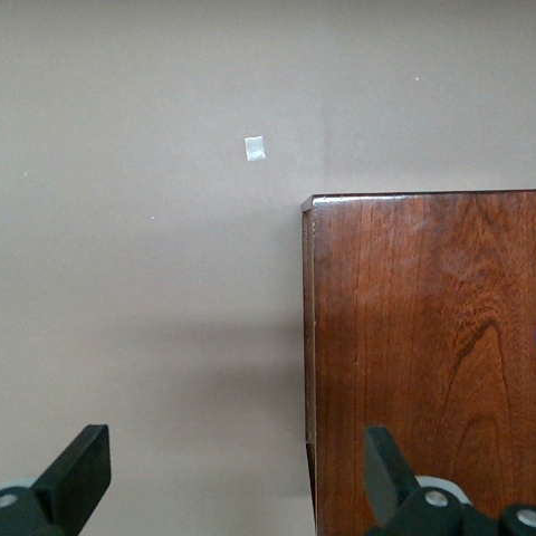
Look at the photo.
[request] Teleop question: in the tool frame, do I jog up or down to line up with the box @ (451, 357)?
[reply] Down
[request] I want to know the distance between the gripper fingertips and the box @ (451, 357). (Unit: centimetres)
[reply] About 28.5 cm
